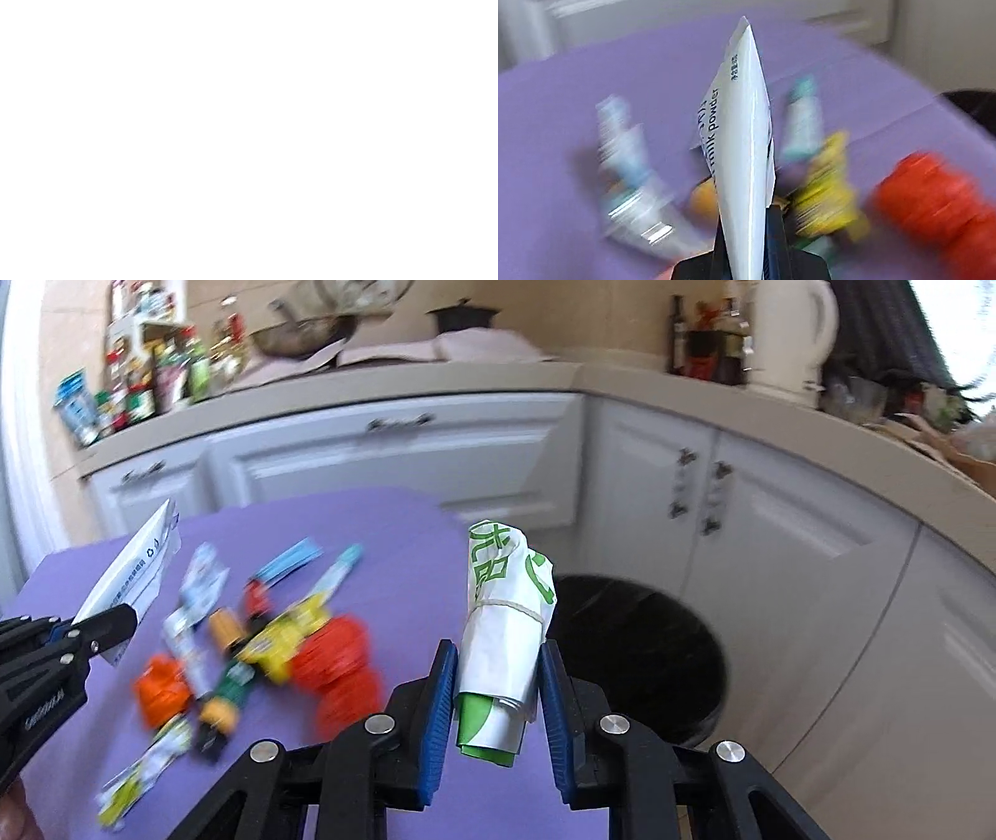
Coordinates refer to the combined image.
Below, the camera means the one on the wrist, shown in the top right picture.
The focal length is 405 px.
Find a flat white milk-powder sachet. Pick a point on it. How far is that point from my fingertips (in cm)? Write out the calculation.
Where the fingertips would meet: at (746, 229), depth: about 13.1 cm
Flat white milk-powder sachet: at (743, 143), depth: about 11.4 cm
Ahead = object depth - fingertip depth = 11.4 - 13.1 = -1.7 cm
Right of the fingertips: about -0.1 cm
Down from the fingertips: about -2.9 cm
Total distance = sqrt(ahead^2 + right^2 + down^2) = sqrt((-1.7)^2 + (-0.1)^2 + (-2.9)^2) = 3.4 cm
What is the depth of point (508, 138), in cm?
32.2
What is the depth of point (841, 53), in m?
0.407
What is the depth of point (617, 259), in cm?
21.7
